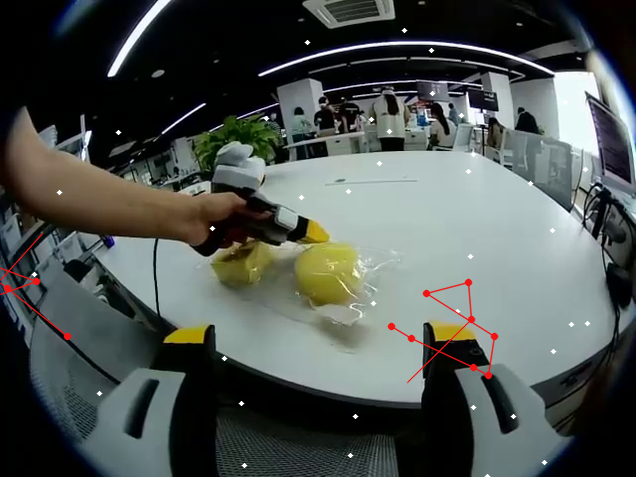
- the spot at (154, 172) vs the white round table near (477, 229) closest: The white round table near (477, 229)
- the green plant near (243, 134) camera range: 0.74 m
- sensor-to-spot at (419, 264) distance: 0.25 m
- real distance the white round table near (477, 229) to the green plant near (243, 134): 0.84 m
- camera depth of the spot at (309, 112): 5.03 m
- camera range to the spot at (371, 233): 0.35 m
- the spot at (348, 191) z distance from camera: 0.56 m
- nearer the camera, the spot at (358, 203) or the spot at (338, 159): The spot at (358, 203)
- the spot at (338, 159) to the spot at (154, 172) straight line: 6.17 m
